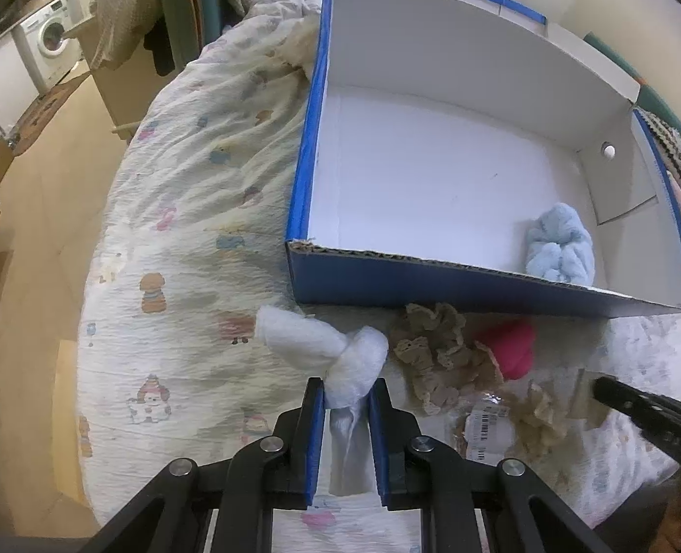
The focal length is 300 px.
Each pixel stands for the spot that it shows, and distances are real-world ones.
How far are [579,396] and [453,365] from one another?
120 mm

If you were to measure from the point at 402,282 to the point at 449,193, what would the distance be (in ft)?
0.50

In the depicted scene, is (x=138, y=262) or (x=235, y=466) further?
(x=138, y=262)

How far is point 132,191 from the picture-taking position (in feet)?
0.71

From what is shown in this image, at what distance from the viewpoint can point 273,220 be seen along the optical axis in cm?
21.0

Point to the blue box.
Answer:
[471, 294]

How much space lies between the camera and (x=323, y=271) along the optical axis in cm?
11.4

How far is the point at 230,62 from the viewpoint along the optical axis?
27.9 centimetres

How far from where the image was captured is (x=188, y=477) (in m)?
0.06

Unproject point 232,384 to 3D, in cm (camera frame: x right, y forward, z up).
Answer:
(-6.7, 16.8, -6.5)

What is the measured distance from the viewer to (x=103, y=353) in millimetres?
151

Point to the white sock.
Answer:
(322,348)

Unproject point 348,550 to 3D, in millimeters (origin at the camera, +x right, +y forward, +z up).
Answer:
(4, 125, -164)

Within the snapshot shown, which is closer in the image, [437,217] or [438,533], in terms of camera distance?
[438,533]

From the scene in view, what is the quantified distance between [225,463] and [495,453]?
0.18m

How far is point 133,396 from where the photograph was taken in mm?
145

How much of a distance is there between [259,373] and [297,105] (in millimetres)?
255

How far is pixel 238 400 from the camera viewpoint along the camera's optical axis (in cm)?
16.5

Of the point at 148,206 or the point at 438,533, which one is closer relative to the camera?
the point at 438,533
